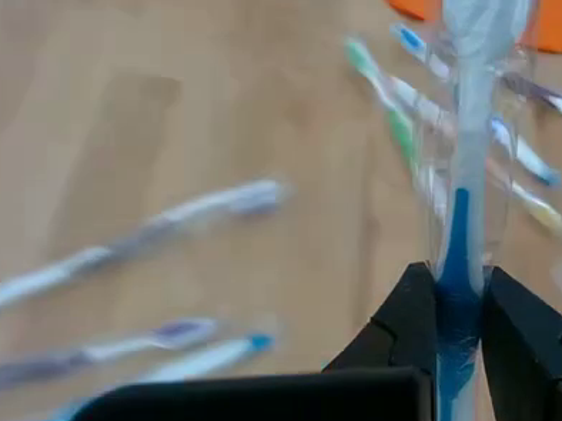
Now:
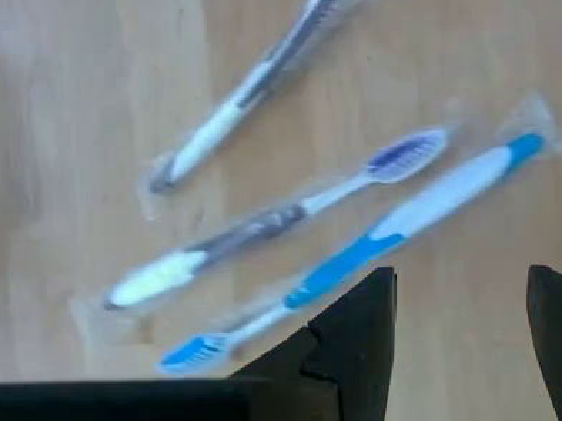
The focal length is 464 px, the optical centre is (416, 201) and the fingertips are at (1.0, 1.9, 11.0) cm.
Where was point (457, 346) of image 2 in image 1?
out of view
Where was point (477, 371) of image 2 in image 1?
out of view
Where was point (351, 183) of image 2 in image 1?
[137, 343]
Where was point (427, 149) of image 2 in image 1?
[199, 331]
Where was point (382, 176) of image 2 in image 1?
[163, 342]
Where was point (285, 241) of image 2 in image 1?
[59, 378]
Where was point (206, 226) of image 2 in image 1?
out of view
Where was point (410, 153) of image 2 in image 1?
[187, 331]
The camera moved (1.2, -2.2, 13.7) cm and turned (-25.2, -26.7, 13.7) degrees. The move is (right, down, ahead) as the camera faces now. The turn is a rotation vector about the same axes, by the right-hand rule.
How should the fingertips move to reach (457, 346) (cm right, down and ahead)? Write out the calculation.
Same point in image 1: out of view, so can't triangulate
Depth by eye: about 17.7 cm
Right of the camera = (x - centre x) * depth / focal length = (457 - 416) * 17.7 / 464 = 1.6 cm
Down from the camera = (y - centre y) * depth / focal length = (346 - 201) * 17.7 / 464 = 5.5 cm
From the fingertips = (right, down, depth) - fingertips = (1.6, 5.5, 17.7) - (1.0, 1.9, 11.0) = (0.6, 3.6, 6.7) cm
Between the fingers? no
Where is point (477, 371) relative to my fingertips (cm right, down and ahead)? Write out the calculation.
Same point in image 1: out of view, so can't triangulate
Depth by eye: about 17.5 cm
Right of the camera = (x - centre x) * depth / focal length = (477 - 416) * 17.5 / 464 = 2.3 cm
Down from the camera = (y - centre y) * depth / focal length = (371 - 201) * 17.5 / 464 = 6.4 cm
From the fingertips = (right, down, depth) - fingertips = (2.3, 6.4, 17.5) - (1.0, 1.9, 11.0) = (1.3, 4.5, 6.5) cm
Between the fingers? no
